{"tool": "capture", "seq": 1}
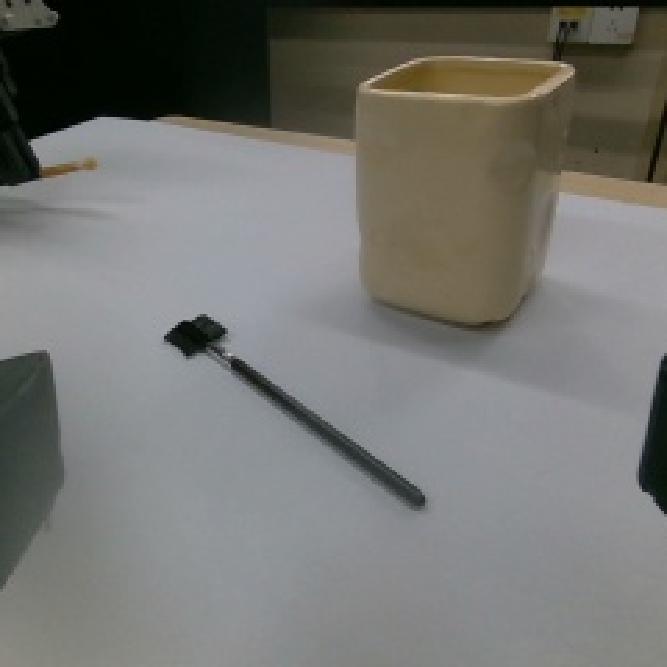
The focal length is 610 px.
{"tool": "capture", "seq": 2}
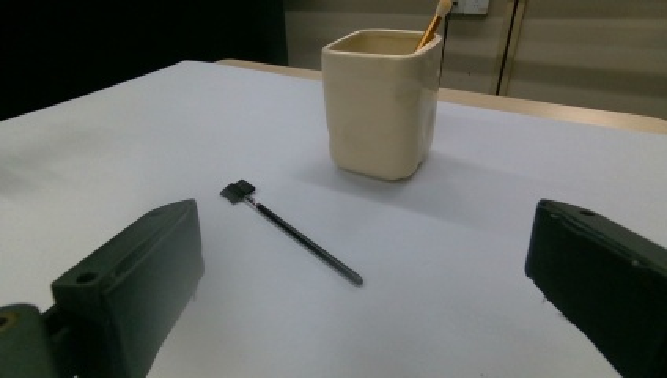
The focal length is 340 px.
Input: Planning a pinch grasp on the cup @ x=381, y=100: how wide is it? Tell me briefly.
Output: About 9.7 centimeters.
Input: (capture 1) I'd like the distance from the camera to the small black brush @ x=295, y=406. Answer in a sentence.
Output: Its depth is about 25.7 centimeters.
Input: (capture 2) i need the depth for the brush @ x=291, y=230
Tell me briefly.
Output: Roughly 26.0 centimeters from the viewpoint.
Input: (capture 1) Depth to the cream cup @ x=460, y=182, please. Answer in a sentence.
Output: Its depth is about 25.6 centimeters.
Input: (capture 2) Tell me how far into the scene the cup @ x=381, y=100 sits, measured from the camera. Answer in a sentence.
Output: The cup @ x=381, y=100 sits about 25.8 centimeters away.
